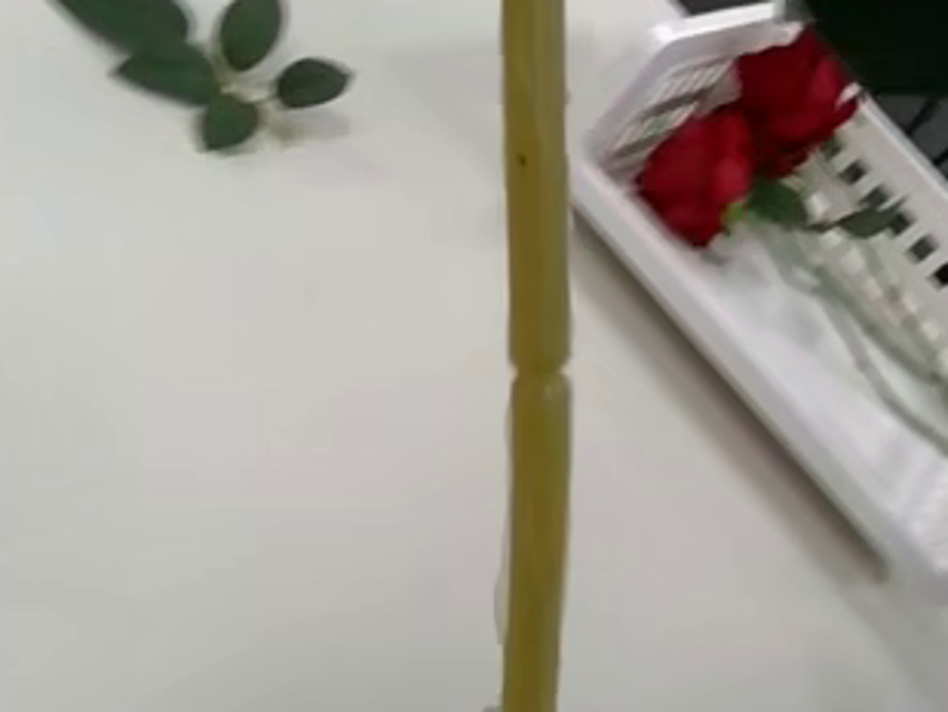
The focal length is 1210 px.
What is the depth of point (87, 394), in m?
0.446
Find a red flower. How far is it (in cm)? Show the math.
Pixel: (691, 179)
Edge pixels: (659, 217), (748, 128)
Span in pixels = sqrt((748 - 659)**2 + (217 - 128)**2) = 126 px
Physical span ~ 8.2 cm
Distance from the camera = focal length * physical span / span in pixels = 1210 * 8.2 / 126 = 78.7 cm
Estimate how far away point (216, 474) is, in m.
0.458
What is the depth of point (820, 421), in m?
0.694
